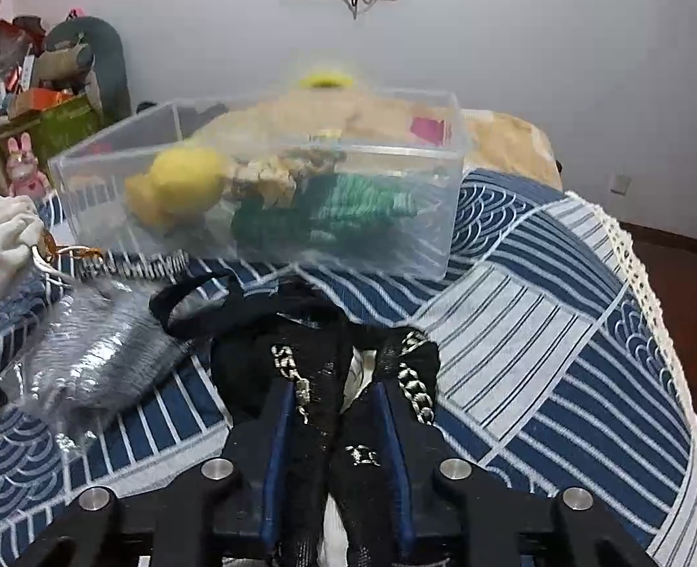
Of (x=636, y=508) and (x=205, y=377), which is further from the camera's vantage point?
(x=205, y=377)

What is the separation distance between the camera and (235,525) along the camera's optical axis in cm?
6.2

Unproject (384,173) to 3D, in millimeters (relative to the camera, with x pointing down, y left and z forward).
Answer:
(-50, -16, 180)

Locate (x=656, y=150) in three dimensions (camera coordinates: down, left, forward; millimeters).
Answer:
(-585, -1344, 1317)

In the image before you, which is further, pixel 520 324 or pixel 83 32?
pixel 83 32

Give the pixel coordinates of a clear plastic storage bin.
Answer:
(408, 247)

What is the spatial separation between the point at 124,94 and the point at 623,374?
6.245ft

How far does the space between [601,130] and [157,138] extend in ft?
5.435

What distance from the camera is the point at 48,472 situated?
121 millimetres

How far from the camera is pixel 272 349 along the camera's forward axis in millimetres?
129

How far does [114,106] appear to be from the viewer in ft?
4.653

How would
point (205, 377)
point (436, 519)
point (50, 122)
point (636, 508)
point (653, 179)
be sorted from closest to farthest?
1. point (436, 519)
2. point (636, 508)
3. point (205, 377)
4. point (50, 122)
5. point (653, 179)

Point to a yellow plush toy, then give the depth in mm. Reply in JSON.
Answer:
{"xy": [185, 181], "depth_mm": 201}

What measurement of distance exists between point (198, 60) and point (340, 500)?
5.717 ft

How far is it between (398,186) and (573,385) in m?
0.116

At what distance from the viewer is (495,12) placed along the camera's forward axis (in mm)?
1155

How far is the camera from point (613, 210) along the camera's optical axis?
1536 mm

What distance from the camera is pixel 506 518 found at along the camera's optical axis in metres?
0.061

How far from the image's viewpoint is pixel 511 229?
21.9cm
